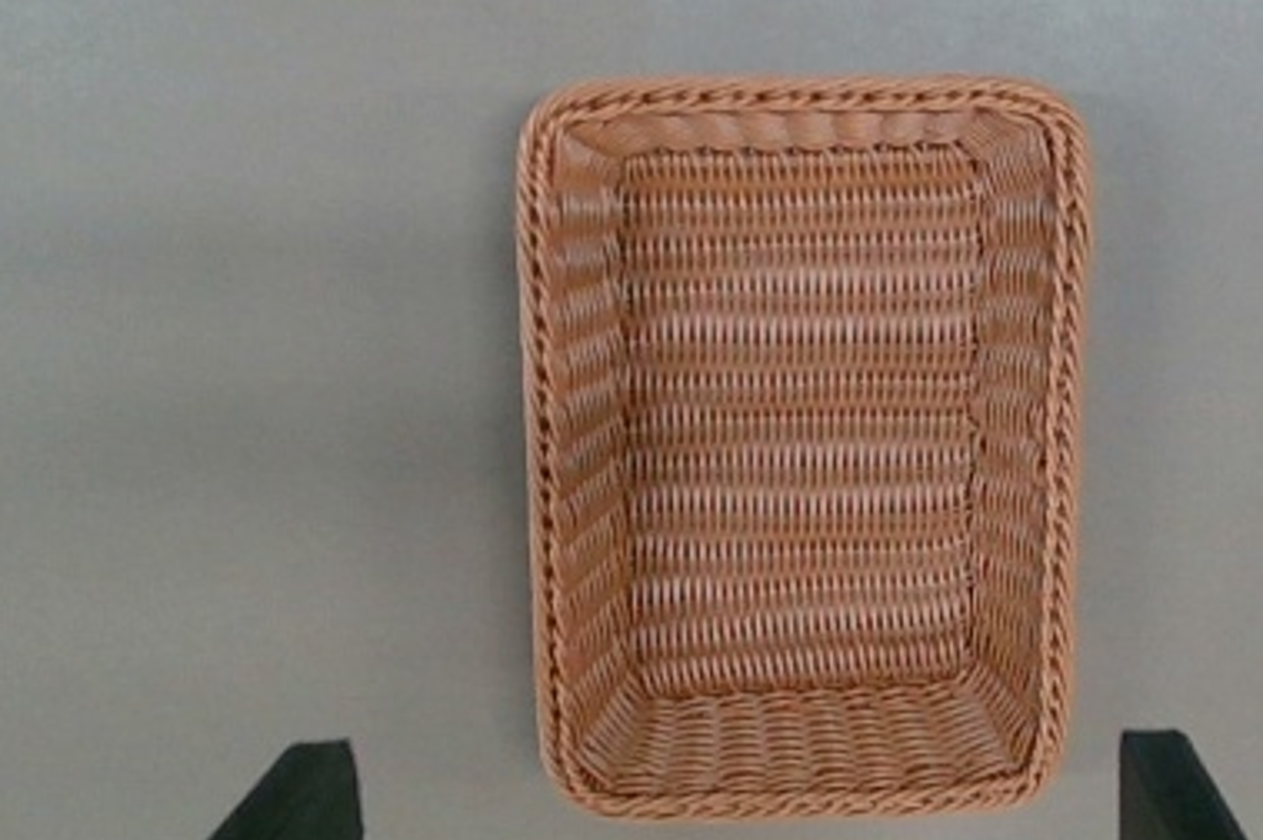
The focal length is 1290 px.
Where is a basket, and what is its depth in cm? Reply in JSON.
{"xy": [804, 451], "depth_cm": 62.6}
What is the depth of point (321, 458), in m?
0.627
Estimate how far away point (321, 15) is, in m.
0.593
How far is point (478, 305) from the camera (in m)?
0.617
